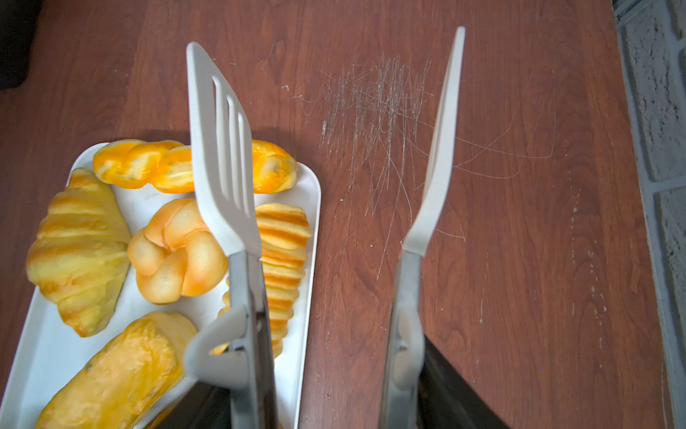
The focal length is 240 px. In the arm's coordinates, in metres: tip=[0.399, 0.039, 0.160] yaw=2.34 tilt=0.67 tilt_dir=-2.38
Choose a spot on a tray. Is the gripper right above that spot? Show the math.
Tray: at (53, 353)
Going straight down, the gripper lands at: (330, 297)
Error right in the picture ~ -0.264 m
Error up in the picture ~ -0.051 m
Picture right, in the arm's axes = (cos(yaw), sin(yaw)) = (cos(2.34), sin(2.34)) = (-0.696, 0.718)
Picture up, in the arm's axes = (-sin(yaw), cos(yaw)) = (-0.718, -0.696)
Move = error right * picture right + error up * picture up = -0.264 * (-0.696, 0.718) + (-0.051) * (-0.718, -0.696) = (0.220, -0.154) m
Target = tip + move = (0.399, 0.039) + (0.220, -0.154) = (0.619, -0.115) m
Distance to move = sqrt(0.220**2 + (-0.154)**2) = 0.269 m
Lined up (within 0.02 m)? 0.269 >= 0.02, so no
